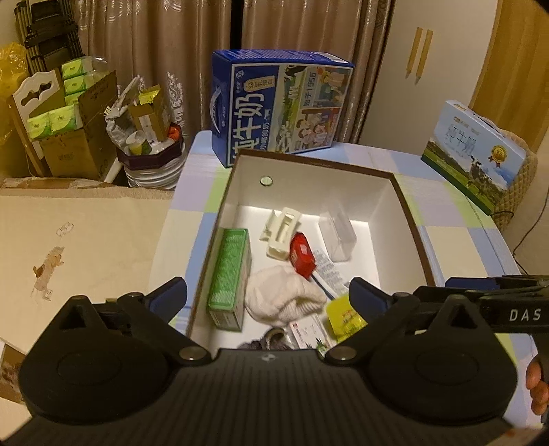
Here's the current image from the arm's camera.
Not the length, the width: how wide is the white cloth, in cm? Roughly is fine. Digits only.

8

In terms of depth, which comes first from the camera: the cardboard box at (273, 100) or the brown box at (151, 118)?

cardboard box

